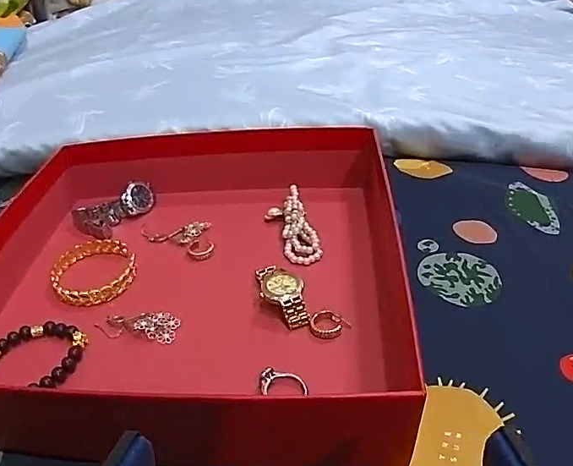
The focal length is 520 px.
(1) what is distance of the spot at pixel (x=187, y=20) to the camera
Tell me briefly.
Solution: Roughly 32 inches from the viewpoint.
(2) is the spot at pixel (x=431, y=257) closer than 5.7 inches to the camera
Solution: nope
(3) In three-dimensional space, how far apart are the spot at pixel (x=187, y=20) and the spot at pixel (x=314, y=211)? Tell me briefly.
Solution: Roughly 23 inches.
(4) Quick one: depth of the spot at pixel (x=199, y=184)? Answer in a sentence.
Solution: The camera is 15 inches from the spot at pixel (x=199, y=184).
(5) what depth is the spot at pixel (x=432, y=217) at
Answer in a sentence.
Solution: It's roughly 14 inches from the lens.
